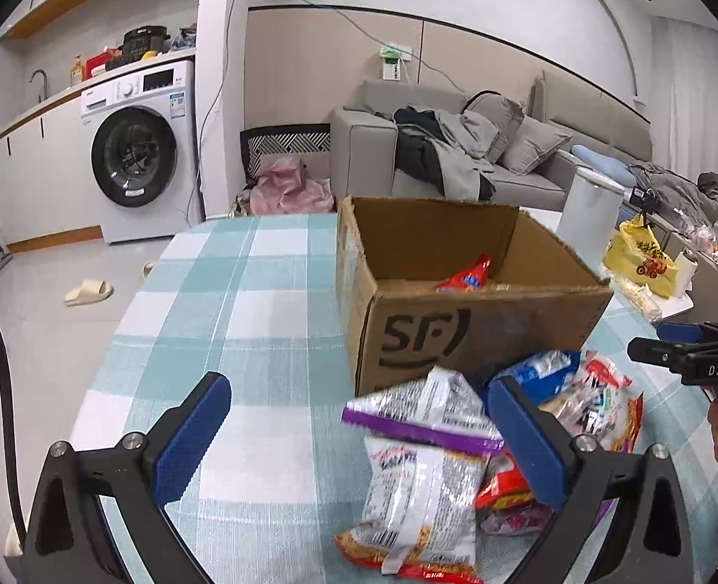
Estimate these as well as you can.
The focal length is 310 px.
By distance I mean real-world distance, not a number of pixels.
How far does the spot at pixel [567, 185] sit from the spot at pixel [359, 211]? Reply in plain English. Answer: Straight-line distance, the spot at pixel [359, 211] to the spot at pixel [567, 185]: 2.07 m.
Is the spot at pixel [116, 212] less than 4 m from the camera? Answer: Yes
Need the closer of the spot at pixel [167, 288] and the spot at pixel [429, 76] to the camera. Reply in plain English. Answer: Out of the spot at pixel [167, 288] and the spot at pixel [429, 76], closest to the camera is the spot at pixel [167, 288].
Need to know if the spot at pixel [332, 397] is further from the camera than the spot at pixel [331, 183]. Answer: No
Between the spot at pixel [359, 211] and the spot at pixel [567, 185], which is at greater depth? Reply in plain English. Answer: Depth comparison of the spot at pixel [359, 211] and the spot at pixel [567, 185]: the farther is the spot at pixel [567, 185].
